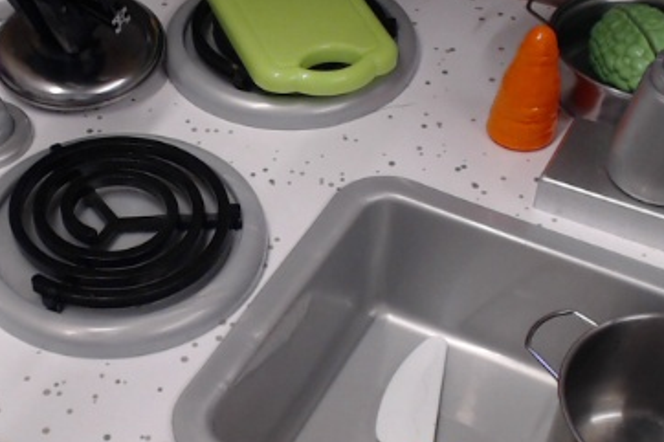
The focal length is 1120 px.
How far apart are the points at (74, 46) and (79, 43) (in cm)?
0.4
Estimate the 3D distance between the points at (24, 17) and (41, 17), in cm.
1.2
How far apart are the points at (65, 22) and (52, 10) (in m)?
0.009
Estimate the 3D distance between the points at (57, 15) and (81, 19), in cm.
1.4
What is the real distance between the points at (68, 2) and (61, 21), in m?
0.010
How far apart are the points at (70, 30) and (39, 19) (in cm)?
4.5
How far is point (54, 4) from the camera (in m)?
0.512
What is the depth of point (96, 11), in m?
0.509
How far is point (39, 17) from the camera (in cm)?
56.0
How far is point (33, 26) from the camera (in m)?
0.560
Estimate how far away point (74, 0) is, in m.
0.514
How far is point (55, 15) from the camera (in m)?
0.516
